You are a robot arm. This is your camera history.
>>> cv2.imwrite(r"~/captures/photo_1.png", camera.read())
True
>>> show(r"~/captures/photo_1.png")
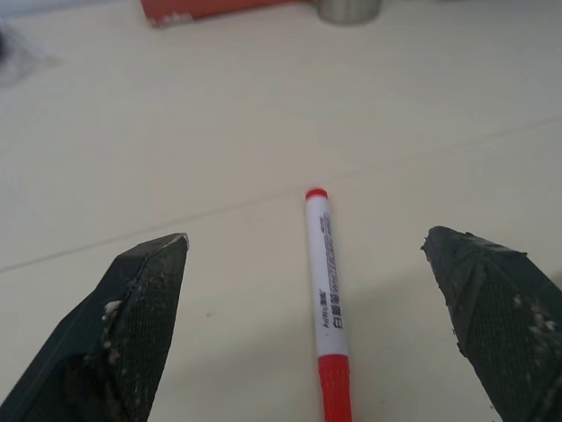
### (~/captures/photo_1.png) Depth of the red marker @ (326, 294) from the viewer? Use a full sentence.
Measured from the camera, the red marker @ (326, 294) is 7.4 inches away.

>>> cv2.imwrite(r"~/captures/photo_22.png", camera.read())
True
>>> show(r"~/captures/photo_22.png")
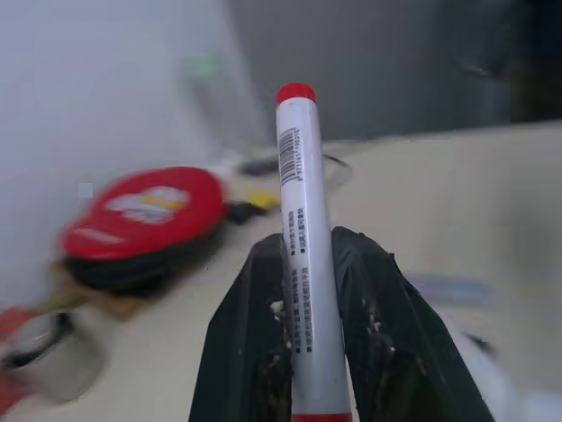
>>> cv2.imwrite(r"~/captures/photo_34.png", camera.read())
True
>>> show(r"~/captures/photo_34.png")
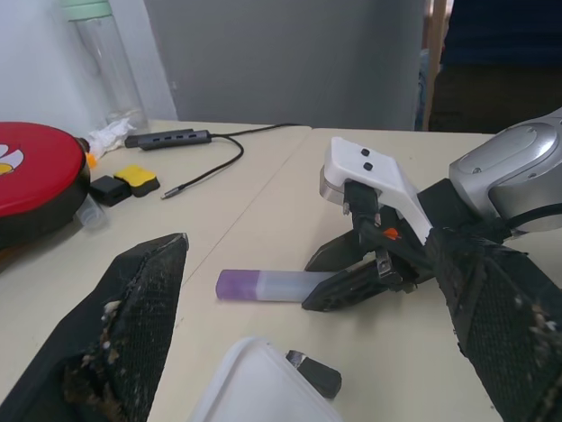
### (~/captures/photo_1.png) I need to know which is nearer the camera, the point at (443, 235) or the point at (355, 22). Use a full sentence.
Between the point at (355, 22) and the point at (443, 235), the nearer to the camera turns out to be the point at (443, 235).

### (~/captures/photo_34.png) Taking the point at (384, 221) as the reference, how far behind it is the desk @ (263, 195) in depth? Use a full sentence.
Measured from the camera, the desk @ (263, 195) sits behind the point at (384, 221) by 8.2 inches.

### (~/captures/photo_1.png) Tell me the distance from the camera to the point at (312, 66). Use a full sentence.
The camera is separated from the point at (312, 66) by 13.9 inches.

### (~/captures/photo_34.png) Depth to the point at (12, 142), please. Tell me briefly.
The point at (12, 142) is at a depth of 16.3 inches.

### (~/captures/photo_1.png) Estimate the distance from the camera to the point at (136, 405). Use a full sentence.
Relative to the camera, the point at (136, 405) sits at a depth of 2.6 inches.

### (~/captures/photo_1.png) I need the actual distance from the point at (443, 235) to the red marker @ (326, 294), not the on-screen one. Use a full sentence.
The red marker @ (326, 294) lies at a distance from the point at (443, 235) of about 4.0 inches.

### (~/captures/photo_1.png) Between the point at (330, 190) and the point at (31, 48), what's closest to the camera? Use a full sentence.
Of the two, the point at (330, 190) and the point at (31, 48), the one nearest the camera is the point at (330, 190).

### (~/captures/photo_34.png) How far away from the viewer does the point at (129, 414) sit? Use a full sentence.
The camera is separated from the point at (129, 414) by 2.5 inches.

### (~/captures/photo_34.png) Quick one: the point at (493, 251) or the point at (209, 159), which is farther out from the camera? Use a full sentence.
Of the point at (209, 159) and the point at (493, 251), the more remote from the camera is the point at (209, 159).

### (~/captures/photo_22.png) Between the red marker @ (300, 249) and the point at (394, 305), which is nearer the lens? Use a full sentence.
Depth-wise, of the point at (394, 305) and the red marker @ (300, 249), the nearer is the point at (394, 305).

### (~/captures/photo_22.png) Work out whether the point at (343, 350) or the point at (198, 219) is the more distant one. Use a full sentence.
Between the point at (343, 350) and the point at (198, 219), the greater distance from the camera belongs to the point at (198, 219).

